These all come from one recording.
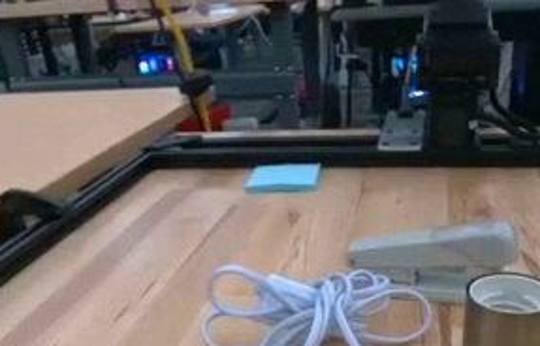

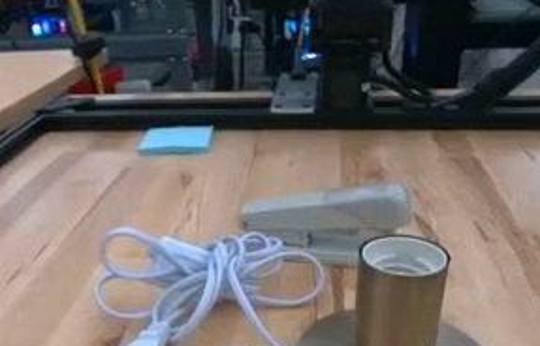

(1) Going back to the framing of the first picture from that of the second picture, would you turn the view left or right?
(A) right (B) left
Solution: (B)
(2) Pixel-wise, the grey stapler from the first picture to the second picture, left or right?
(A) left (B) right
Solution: (A)
